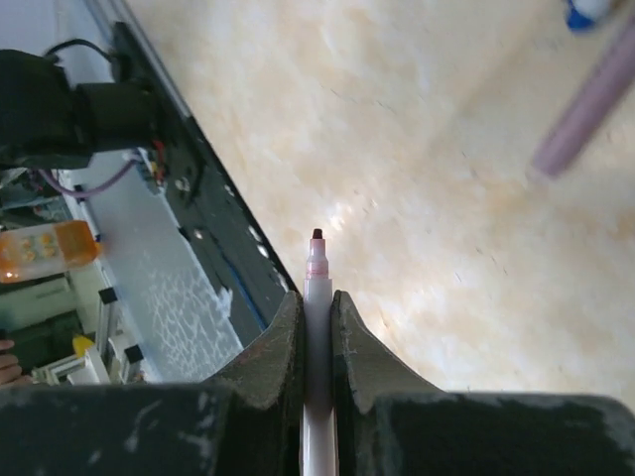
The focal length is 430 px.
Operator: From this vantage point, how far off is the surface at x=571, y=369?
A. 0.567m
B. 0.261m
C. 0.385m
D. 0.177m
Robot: D
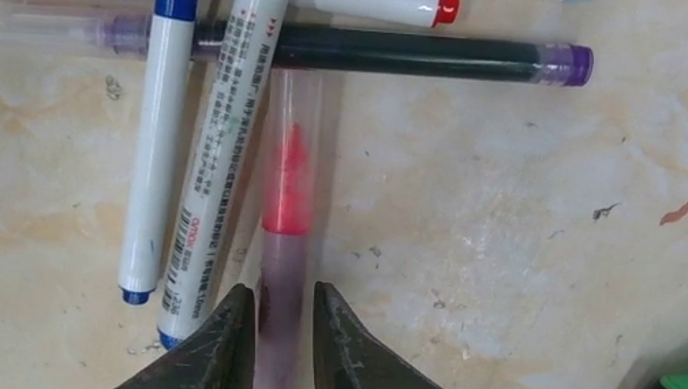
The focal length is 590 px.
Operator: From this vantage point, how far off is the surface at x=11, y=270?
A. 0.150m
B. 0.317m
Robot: A
